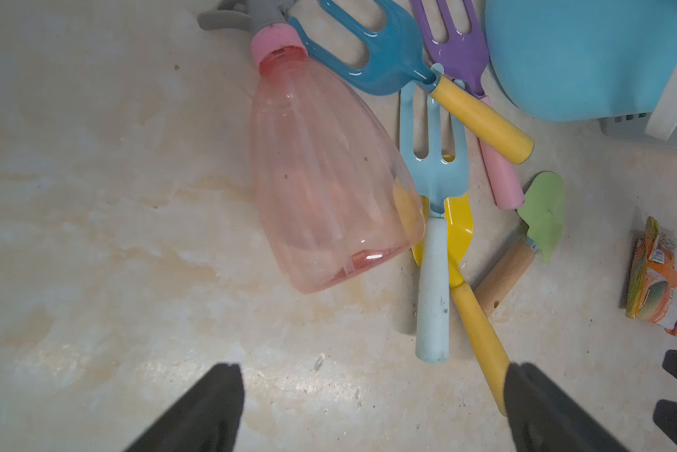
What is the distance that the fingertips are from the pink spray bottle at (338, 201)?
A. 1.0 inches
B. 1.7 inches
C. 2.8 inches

C

